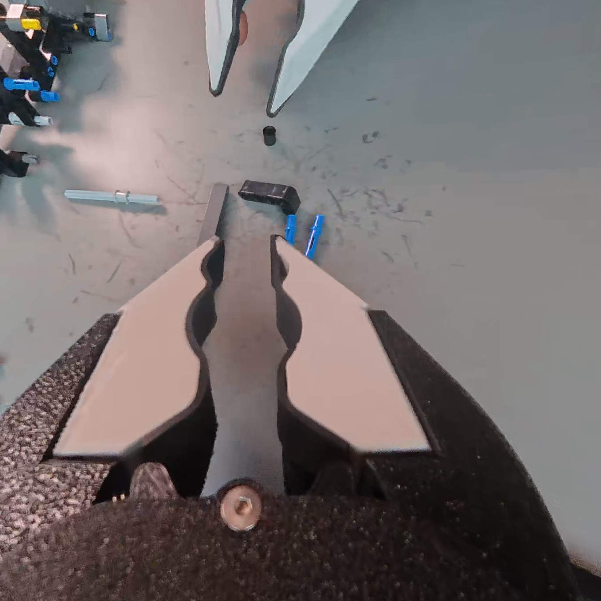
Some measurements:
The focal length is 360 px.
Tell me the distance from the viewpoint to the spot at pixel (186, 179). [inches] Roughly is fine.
7 inches
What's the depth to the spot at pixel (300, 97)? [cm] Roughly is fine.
21 centimeters
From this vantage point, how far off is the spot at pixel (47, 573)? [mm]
43 millimeters
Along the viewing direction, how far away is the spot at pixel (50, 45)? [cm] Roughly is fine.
19 centimeters
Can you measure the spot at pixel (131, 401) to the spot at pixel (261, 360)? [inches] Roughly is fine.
4 inches
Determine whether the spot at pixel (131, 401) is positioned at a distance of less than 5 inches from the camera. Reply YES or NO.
YES
